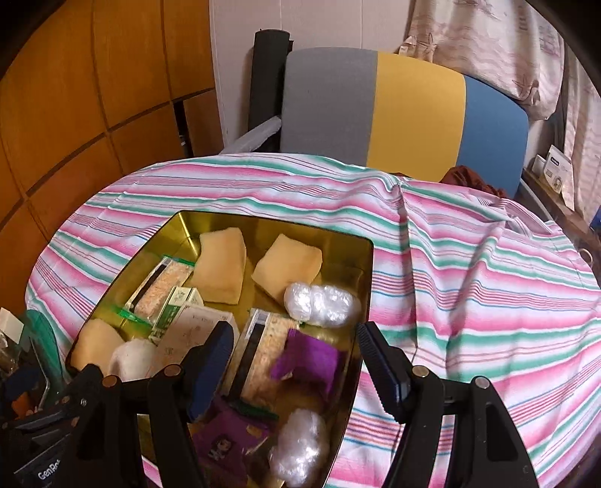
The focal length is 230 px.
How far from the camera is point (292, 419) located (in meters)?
0.14

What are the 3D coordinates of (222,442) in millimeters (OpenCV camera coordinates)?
(-51, 127, 121)

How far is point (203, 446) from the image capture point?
11.5cm

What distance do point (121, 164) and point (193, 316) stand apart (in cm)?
84.8

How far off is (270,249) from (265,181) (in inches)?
8.90

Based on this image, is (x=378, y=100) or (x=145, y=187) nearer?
(x=145, y=187)

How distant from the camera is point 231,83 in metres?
0.99

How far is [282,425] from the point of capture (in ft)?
0.50

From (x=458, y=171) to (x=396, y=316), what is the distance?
0.60m

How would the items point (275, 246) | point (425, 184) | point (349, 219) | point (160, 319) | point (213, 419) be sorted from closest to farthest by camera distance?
point (213, 419) < point (160, 319) < point (275, 246) < point (349, 219) < point (425, 184)

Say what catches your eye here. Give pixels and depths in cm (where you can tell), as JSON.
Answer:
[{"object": "gold tin", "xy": [366, 263]}, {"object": "striped desk", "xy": [488, 300], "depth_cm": 23.5}]

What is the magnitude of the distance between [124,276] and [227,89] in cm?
130.0

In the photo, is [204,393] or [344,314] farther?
[344,314]

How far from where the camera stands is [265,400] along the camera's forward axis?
6.43 inches

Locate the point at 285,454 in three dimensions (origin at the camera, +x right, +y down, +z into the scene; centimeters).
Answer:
(-0.7, 13.5, 12.0)

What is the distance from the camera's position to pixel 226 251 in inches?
9.82

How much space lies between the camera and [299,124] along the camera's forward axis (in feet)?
2.75

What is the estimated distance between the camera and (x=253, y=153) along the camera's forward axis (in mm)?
471
